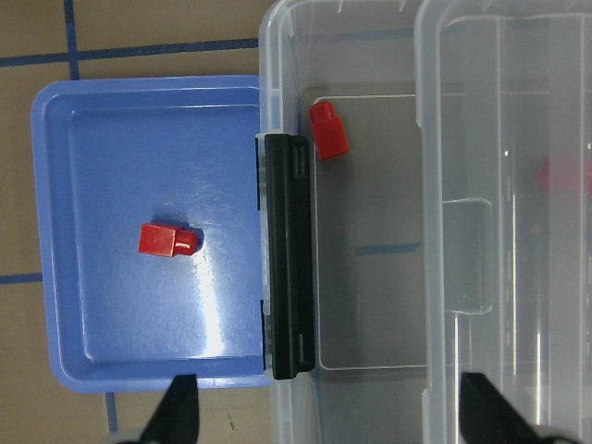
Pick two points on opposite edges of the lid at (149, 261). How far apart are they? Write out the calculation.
Physical span ≈ 33.4 cm
Edges: (144, 78), (154, 389)
Span in the image = √((154 − 144)² + (389 − 78)²) = 311 px
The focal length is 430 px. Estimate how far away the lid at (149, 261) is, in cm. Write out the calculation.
Depth = focal length × physical span / span in the image = 430 × 33.4 / 311 = 46.2 cm
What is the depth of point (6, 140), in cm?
47.2
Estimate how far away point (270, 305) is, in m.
0.317
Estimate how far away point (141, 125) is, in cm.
47.2
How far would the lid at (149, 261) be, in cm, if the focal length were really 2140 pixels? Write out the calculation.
Depth = focal length × physical span / span in the image = 2140 × 33.4 / 311 = 229.8 cm
